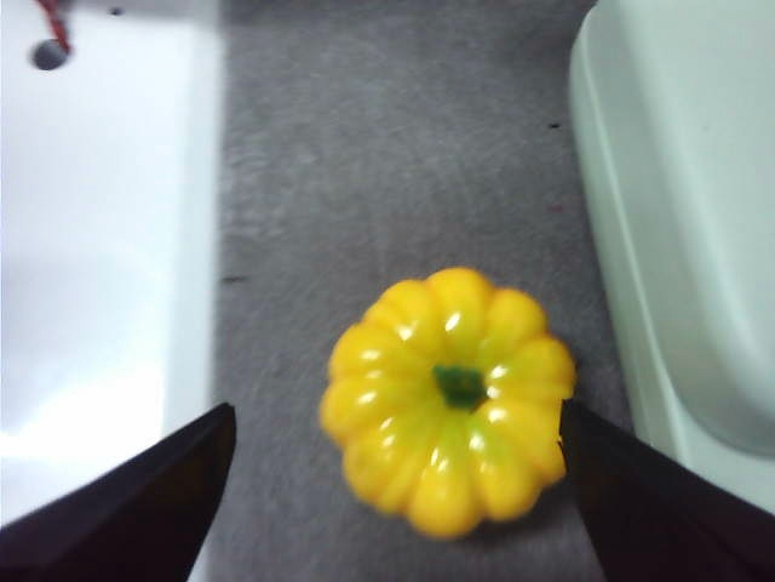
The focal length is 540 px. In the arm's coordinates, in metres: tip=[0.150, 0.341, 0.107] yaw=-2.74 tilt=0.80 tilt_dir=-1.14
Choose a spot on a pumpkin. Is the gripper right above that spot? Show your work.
Pumpkin: pixel (448, 393)
Where the gripper would land: (402, 442)
Gap right in the image ≈ 0.013 m
Gap up in the image ≈ 0.014 m
Image right, in the arm's axes = (cos(yaw), sin(yaw)) = (cos(-2.74), sin(-2.74)) = (-0.920, -0.391)
Image up, in the arm's axes = (-sin(yaw), cos(yaw)) = (0.391, -0.920)
Move = gap right · image right + gap up · image up = 0.013 · (-0.920, -0.391) + 0.014 · (0.391, -0.920) = (-0.006, -0.018) m
New position = tip + move = (0.150, 0.341) + (-0.006, -0.018) = (0.144, 0.323) m
Length of the move = √((-0.006)² + (-0.018)²) = 0.019 m
Lined up (within 0.02 m)? 0.019 < 0.02, so yes
